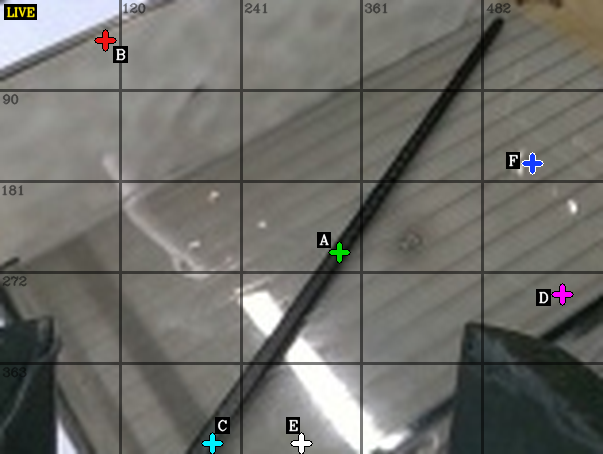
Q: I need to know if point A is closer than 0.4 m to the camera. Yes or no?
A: yes
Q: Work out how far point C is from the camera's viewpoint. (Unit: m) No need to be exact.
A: around 0.25 m
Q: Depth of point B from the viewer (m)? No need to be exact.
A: around 0.26 m
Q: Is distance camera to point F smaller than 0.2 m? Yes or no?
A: no
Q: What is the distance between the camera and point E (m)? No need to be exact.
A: around 0.25 m
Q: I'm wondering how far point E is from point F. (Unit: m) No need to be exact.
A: around 0.13 m
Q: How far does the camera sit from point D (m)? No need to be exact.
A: around 0.28 m
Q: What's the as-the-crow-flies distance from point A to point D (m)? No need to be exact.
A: around 0.07 m
